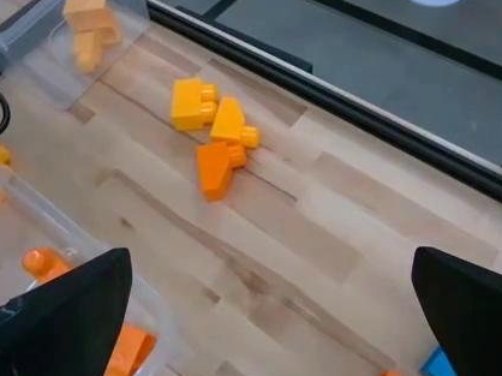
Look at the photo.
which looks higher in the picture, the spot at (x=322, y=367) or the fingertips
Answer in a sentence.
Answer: The fingertips are higher in the picture.
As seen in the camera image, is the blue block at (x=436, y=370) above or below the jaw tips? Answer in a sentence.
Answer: The blue block at (x=436, y=370) appears below the jaw tips in the camera image.
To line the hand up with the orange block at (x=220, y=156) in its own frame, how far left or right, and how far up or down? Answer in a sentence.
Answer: The in-plane displacement from the gripper axis to the orange block at (x=220, y=156) amounts to 41mm left and 59mm down.
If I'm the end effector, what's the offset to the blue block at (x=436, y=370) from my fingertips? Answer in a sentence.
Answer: 158mm right, 204mm down and 172mm forward to get there.
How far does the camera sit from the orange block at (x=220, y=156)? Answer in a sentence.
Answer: The orange block at (x=220, y=156) sits about 469mm away.
